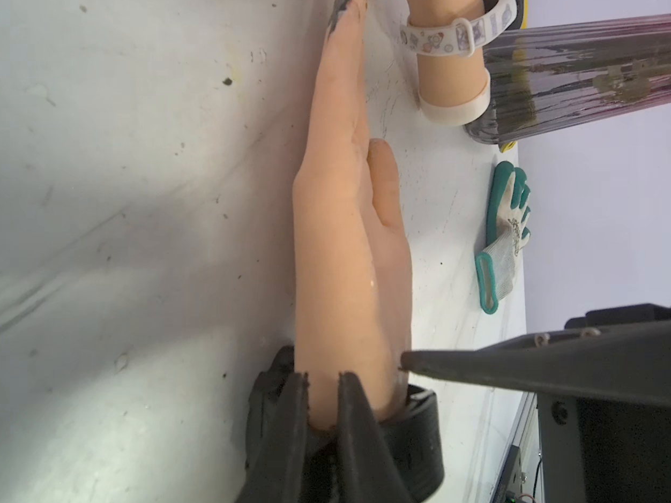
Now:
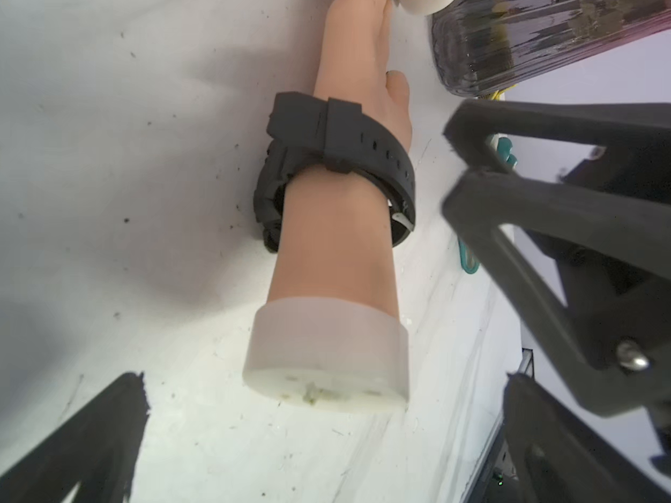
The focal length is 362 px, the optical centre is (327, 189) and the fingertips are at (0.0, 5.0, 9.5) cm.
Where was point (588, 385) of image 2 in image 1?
out of view
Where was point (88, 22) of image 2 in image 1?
[191, 200]
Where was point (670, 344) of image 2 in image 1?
out of view
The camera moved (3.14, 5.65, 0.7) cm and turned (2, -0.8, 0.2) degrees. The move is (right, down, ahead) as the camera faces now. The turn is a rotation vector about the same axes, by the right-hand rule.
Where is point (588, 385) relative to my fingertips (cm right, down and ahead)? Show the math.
In image 1: out of view, so can't triangulate
Estimated depth: about 10.9 cm
Right of the camera: about 7.9 cm
Down from the camera: about 5.6 cm
Offset = (right, down, depth) - fingertips = (7.9, 5.6, 10.9) - (0.0, 5.0, 9.5) = (7.9, 0.6, 1.4) cm
Between the fingers? no
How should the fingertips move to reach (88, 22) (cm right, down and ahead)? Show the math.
In image 1: (191, 200)
Lens distortion: small
Without the rotation = (191, 200) rotated by (-2, 0.8, -0.2) degrees = (197, 213)
Disparity in y = 213 - 22 = 191 px
Pixels from centre = 213 - 189 = 24 px
Depth = (focal length * move down - pixels from centre * move ahead) / disparity = (362 * 5.65 - 24 * 0.7) / 191 = (2045.3 - 16.8) / 191 = 2028.5 / 191 = 10.6 cm
Right of the camera: about -7.0 cm
Down from the camera: about -4.6 cm
Offset = (right, down, depth) - fingertips = (-7.0, -4.6, 10.6) - (0.0, 5.0, 9.5) = (-7.0, -9.6, 1.1) cm
Between the fingers? no
